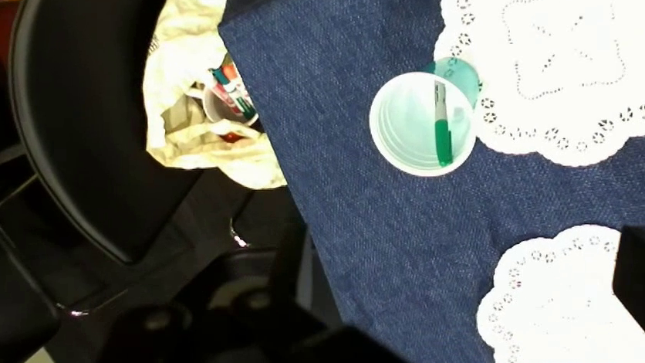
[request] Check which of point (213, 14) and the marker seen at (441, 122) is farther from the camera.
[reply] Point (213, 14)
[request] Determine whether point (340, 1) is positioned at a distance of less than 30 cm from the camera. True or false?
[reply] False
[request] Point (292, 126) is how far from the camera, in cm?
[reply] 68.2 cm
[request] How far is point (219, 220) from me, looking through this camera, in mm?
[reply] 1790 mm
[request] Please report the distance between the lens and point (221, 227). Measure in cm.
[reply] 179.7 cm
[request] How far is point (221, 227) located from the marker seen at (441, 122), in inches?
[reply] 53.7 in
